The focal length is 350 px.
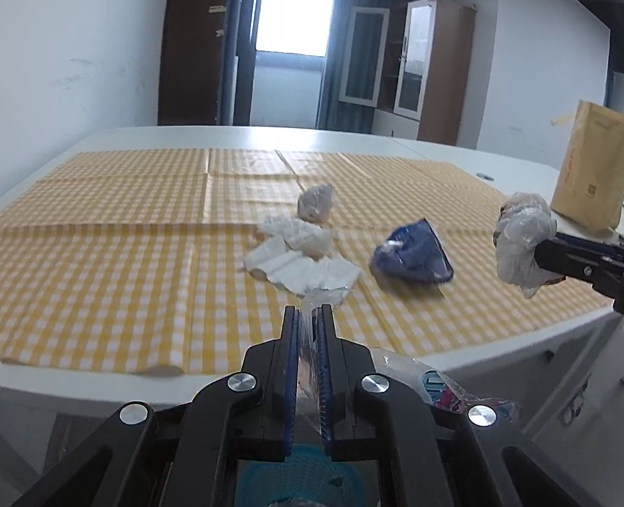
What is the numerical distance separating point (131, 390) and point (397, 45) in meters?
3.49

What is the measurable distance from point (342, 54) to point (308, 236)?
3.39m

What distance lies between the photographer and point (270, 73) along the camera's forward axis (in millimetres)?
3390

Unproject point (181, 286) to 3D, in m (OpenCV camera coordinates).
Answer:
(-0.140, 0.036, 0.353)

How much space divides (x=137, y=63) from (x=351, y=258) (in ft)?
5.94

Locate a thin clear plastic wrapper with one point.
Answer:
(310, 369)

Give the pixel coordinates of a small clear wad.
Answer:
(317, 202)

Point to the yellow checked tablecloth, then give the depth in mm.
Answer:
(77, 256), 371 mm

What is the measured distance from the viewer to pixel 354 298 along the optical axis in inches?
14.98

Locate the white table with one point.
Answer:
(122,138)

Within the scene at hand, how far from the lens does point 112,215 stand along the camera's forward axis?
48.3 cm

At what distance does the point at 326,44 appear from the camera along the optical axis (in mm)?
3121

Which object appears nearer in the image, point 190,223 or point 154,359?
point 154,359

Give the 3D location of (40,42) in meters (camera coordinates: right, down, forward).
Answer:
(-0.721, -0.547, 0.571)

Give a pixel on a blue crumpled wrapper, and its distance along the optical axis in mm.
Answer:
(411, 254), 393 mm

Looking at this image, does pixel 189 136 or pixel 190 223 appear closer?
pixel 190 223

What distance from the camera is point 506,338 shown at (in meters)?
0.34

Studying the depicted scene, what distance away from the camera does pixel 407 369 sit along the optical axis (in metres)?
0.15

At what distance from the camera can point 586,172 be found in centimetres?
67.2

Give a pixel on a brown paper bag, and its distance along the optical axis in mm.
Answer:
(594, 167), 650 mm

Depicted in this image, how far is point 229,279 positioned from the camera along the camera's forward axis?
383mm

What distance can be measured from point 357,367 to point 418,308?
0.31m

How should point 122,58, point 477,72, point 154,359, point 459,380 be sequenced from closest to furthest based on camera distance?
1. point 154,359
2. point 459,380
3. point 122,58
4. point 477,72
